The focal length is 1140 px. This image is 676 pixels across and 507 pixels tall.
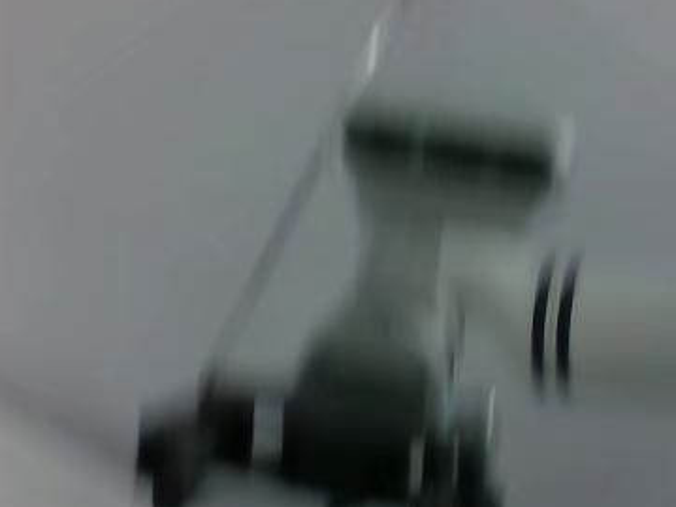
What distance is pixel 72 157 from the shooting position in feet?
2.626

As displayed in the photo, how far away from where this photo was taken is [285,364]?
831 mm

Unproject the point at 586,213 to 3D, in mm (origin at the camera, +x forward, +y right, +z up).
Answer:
(814, 172, 27)

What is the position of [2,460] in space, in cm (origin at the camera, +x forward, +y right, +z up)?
(70.8, -21.1, -13.0)

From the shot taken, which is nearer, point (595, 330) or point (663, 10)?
point (595, 330)

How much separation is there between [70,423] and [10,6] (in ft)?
0.969

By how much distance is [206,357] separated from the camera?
2.717 feet

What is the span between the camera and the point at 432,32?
79.3cm

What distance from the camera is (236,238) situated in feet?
2.671

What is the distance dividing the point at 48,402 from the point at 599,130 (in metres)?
0.435

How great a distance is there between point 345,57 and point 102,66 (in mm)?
166

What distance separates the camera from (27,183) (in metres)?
0.803

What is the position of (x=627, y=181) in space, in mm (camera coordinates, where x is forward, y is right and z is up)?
(809, 198, 48)

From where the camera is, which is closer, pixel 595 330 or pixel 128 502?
pixel 595 330

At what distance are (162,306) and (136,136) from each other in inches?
4.80

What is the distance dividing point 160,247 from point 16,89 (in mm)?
146

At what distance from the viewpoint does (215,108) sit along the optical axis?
0.798 metres

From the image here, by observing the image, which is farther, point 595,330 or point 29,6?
point 29,6

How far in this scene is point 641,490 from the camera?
0.842 m

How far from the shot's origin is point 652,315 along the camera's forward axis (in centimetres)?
54.1

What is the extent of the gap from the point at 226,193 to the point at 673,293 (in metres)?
0.356
